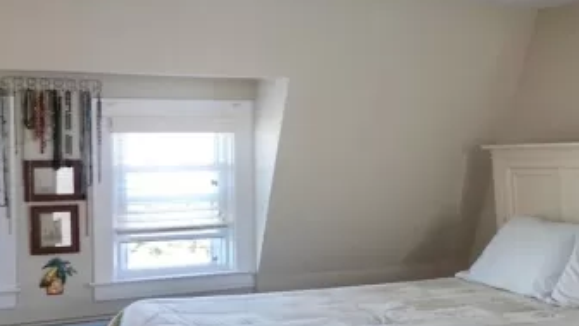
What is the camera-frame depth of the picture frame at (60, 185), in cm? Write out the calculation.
Edge pixels: (23, 181), (86, 179)
True size parallel to the image plane ≈ 33.0 cm
Size in the image = sqrt((86 - 23)^2 + (181 - 179)^2) = 63 px
Focal length ≈ 870 px
Depth = focal length * true size / size in the image = 870 * 33.0 / 63 = 455.7 cm
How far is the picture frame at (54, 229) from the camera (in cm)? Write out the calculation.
Edge pixels: (54, 204), (54, 254)
True size parallel to the image plane ≈ 26.4 cm
Size in the image = 254 - 204 = 50 px
Depth = focal length * true size / size in the image = 870 * 26.4 / 50 = 459.4 cm
